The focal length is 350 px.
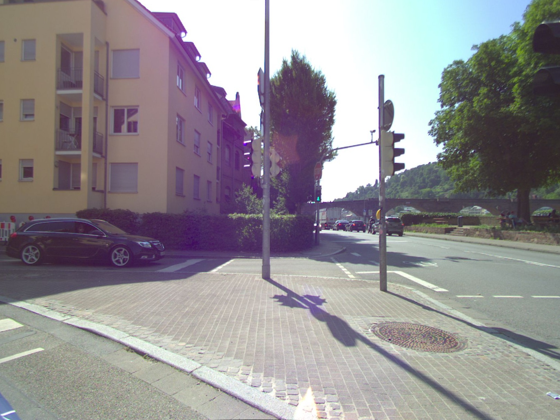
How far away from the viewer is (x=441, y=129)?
106ft

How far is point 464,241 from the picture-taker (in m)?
23.6

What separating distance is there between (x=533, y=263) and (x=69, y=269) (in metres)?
14.3

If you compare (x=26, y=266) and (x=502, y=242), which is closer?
(x=26, y=266)

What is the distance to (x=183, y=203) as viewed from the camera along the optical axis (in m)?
19.2

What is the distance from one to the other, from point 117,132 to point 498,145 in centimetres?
3014

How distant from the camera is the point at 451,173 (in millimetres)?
35380

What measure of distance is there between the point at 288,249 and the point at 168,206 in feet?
20.8

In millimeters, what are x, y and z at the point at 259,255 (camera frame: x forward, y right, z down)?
(14475, -852, 1823)

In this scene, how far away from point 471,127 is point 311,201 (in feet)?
49.2

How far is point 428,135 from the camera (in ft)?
109

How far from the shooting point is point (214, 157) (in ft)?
86.7

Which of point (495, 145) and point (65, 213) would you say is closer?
point (65, 213)

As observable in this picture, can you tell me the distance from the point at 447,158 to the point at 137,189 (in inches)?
974

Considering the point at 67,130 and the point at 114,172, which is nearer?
the point at 114,172

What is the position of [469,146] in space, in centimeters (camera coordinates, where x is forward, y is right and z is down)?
(2823, 1469, -482)

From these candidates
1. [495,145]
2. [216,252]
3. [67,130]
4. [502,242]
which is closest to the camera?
[216,252]

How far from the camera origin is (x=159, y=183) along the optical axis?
54.5ft

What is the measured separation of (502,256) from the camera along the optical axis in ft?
46.0

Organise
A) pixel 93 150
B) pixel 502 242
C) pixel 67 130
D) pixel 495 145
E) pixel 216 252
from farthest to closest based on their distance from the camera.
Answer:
pixel 495 145, pixel 502 242, pixel 67 130, pixel 93 150, pixel 216 252

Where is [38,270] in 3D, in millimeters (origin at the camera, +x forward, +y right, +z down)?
(9043, -6551, 1591)

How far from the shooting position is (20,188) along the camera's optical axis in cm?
1557

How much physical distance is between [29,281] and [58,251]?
3288 mm
